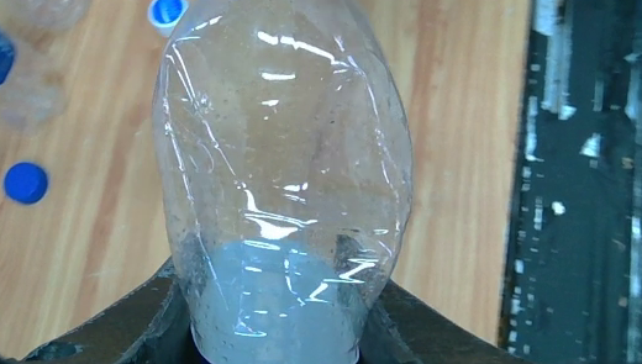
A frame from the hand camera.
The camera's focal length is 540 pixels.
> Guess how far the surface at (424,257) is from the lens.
about 13.2in
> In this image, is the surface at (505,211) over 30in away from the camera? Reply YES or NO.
NO
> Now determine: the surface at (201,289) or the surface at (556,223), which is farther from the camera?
the surface at (556,223)
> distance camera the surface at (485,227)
about 13.2in
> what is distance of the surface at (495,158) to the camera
about 13.6in
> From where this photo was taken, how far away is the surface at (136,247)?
about 14.1in
